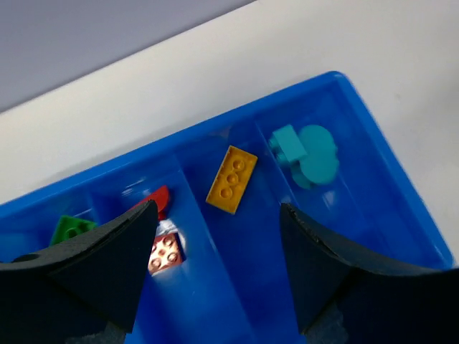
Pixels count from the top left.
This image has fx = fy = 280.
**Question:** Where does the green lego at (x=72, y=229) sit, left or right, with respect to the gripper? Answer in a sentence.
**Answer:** Measured against the claw, the green lego at (x=72, y=229) lies left.

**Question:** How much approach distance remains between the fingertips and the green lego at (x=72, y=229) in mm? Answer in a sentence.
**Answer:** The along-axis distance from the fingertips to the green lego at (x=72, y=229) works out to 47 mm.

